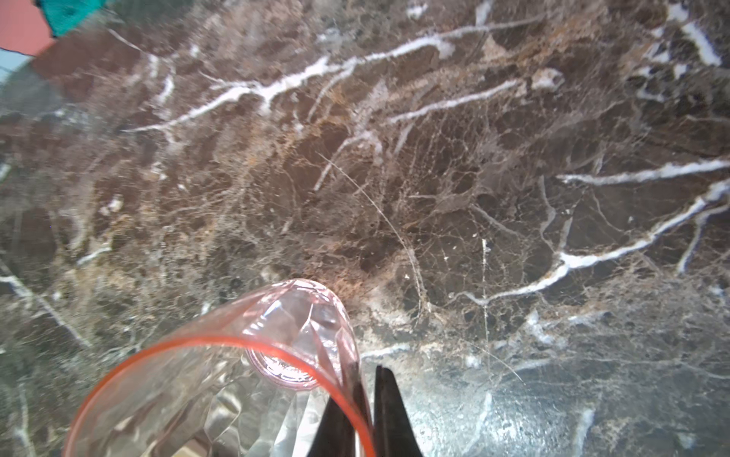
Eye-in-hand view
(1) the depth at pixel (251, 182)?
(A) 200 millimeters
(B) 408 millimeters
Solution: (A) 200 millimeters
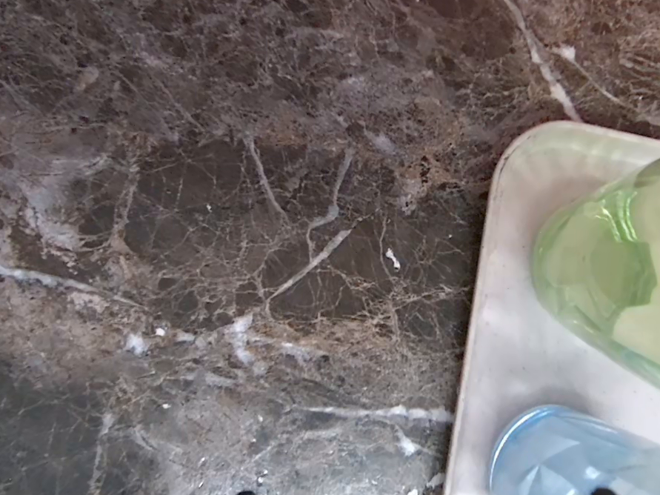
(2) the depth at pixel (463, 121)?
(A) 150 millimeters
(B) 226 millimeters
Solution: (B) 226 millimeters
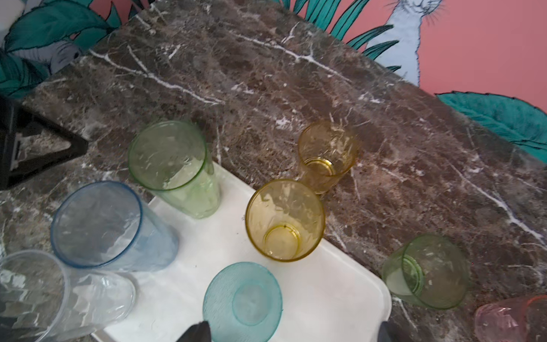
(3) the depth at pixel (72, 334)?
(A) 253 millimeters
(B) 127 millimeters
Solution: (A) 253 millimeters
